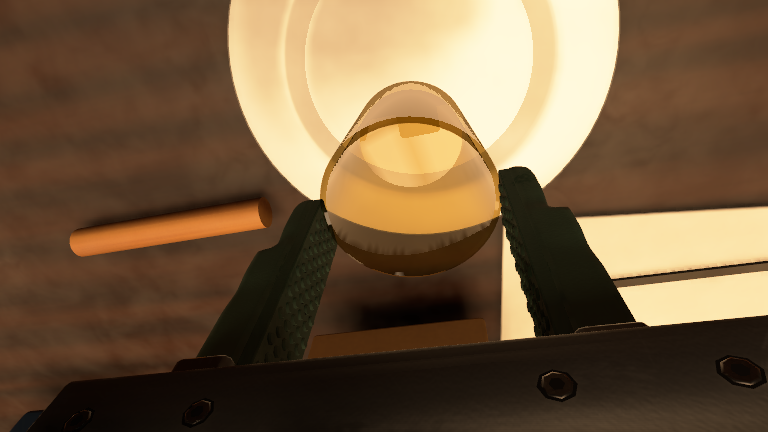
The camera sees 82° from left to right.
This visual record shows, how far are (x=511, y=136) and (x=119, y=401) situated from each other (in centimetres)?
30.0

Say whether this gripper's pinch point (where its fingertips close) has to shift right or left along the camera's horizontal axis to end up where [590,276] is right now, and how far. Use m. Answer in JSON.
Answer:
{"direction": "right", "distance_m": 0.032}

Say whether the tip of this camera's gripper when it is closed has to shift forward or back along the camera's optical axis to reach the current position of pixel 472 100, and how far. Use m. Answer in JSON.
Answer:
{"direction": "forward", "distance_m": 0.163}

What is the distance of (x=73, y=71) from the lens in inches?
13.10

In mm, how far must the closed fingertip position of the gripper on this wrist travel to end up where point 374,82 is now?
187

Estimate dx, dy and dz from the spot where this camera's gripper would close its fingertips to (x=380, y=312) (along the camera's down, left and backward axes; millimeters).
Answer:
(97, 13, -278)

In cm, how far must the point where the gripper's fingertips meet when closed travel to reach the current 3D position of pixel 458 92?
18.7

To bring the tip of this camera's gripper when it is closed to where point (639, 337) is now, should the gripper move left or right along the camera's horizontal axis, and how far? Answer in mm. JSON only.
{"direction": "right", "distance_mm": 24}

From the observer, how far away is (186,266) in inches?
16.56

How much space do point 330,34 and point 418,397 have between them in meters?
0.287

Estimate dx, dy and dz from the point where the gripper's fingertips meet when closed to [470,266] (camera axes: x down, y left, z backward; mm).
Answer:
(48, -68, -242)

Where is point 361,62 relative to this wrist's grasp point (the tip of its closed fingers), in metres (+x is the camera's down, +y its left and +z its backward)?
(-0.105, 0.026, -0.155)

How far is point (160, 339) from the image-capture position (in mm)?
475

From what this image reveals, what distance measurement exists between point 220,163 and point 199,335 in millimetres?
209

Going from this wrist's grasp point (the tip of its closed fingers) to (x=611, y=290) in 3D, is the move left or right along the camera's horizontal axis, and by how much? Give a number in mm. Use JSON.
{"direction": "right", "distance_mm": 34}

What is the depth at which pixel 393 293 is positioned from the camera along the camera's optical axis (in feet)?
1.369

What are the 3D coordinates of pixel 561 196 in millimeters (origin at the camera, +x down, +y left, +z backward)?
(-16, -143, -353)

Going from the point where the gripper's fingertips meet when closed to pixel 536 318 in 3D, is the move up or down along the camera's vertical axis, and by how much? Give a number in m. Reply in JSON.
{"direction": "down", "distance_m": 0.026}

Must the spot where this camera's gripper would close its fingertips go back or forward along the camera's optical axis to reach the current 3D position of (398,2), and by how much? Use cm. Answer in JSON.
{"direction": "forward", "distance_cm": 13.5}

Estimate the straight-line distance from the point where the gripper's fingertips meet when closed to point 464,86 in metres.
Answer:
0.188
